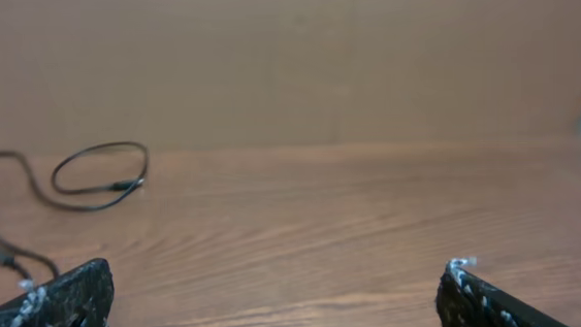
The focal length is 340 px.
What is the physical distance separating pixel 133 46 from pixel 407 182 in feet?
1.632

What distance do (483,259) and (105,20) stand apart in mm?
619

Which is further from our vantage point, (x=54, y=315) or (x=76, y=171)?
(x=76, y=171)

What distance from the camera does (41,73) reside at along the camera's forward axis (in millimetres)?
504

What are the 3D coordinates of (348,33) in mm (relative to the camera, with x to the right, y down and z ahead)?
(105, -238, 615)

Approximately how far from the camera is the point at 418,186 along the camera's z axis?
1.834 ft

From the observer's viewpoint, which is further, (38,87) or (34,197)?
(38,87)

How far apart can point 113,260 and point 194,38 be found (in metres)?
0.366

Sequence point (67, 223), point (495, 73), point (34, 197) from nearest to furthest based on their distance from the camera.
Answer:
point (67, 223)
point (34, 197)
point (495, 73)

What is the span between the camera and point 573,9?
0.730 m

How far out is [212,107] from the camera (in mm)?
602

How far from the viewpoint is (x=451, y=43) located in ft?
2.249

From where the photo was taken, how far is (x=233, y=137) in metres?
0.639

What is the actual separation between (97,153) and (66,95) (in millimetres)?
105

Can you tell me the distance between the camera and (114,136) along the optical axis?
0.574 m

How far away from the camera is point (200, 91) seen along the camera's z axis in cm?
58.5

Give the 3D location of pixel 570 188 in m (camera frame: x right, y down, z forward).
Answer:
(0.488, 0.043, 0.596)

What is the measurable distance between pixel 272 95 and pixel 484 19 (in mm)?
458

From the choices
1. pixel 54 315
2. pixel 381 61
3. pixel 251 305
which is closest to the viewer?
pixel 54 315

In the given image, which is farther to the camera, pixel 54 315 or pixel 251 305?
pixel 251 305

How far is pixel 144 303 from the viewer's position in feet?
1.012

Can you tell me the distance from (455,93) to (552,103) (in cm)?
30.0

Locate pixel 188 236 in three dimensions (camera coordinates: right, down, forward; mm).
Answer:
(-123, 88, 399)
